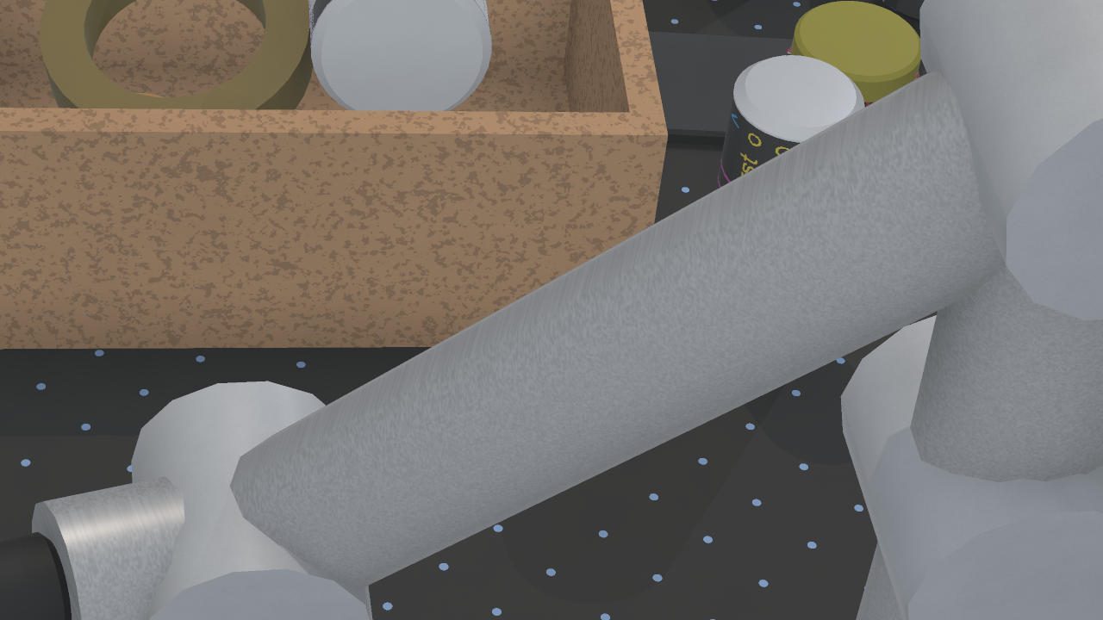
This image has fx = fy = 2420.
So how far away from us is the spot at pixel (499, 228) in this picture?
~993 millimetres

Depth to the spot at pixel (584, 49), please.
~1103 millimetres

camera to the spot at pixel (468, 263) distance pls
~1005 millimetres

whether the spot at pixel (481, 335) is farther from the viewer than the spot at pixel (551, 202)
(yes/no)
No

